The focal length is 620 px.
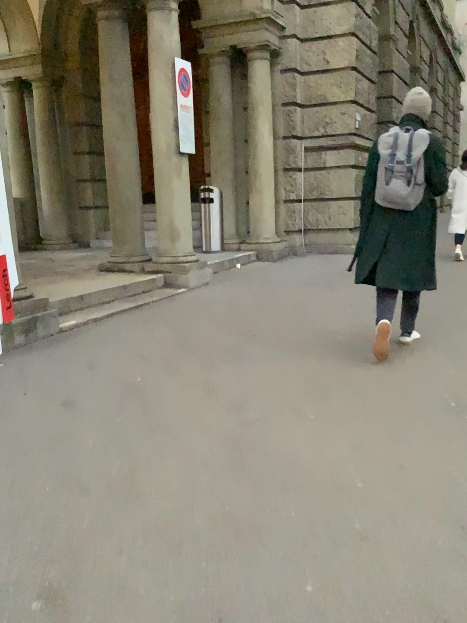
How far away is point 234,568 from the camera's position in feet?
6.46

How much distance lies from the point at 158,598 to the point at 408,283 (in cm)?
301

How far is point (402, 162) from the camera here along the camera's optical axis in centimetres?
412

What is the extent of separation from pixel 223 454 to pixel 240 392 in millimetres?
851

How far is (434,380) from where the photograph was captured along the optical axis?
3.84 m

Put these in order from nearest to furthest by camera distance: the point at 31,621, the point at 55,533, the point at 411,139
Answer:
1. the point at 31,621
2. the point at 55,533
3. the point at 411,139

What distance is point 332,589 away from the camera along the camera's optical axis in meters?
1.86

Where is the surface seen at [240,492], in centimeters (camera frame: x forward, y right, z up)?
(247, 3, -72)

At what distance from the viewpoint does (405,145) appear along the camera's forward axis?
13.4 ft

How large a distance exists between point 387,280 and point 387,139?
93 centimetres

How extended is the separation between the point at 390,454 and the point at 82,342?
2.80 meters

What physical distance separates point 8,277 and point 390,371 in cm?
281

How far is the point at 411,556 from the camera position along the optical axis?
6.61 ft

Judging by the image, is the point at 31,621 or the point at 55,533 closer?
the point at 31,621

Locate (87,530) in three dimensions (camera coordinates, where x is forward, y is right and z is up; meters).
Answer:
(2.20, -0.52, -0.78)

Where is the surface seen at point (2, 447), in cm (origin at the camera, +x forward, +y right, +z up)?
(294, -109, -65)

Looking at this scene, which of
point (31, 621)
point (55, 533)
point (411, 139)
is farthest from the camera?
point (411, 139)

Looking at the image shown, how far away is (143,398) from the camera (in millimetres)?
3582

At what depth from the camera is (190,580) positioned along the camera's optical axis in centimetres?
192

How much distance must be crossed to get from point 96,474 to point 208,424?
71 centimetres

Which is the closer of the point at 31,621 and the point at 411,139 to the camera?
the point at 31,621

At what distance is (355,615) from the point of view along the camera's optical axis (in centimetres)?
174
